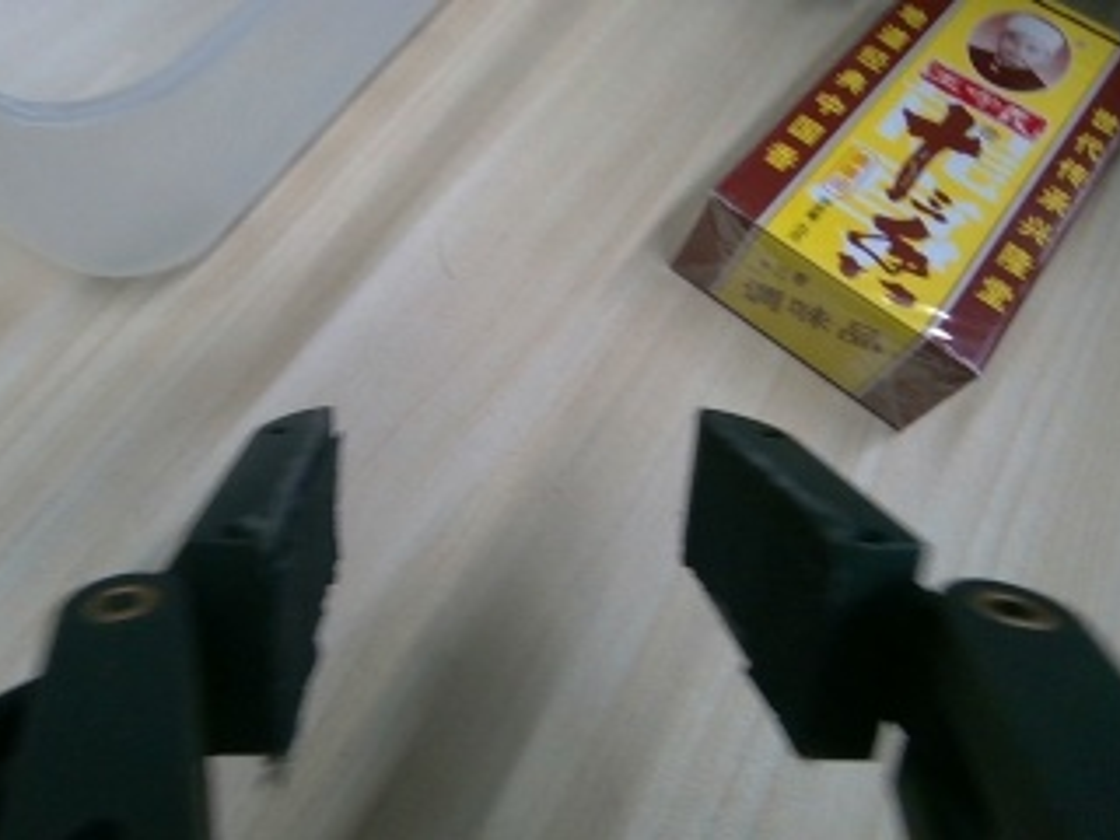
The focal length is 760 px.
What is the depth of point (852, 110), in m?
0.159
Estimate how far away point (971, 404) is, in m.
0.159
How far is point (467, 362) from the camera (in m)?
0.152
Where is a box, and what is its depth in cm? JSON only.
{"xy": [883, 222], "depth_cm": 14.7}
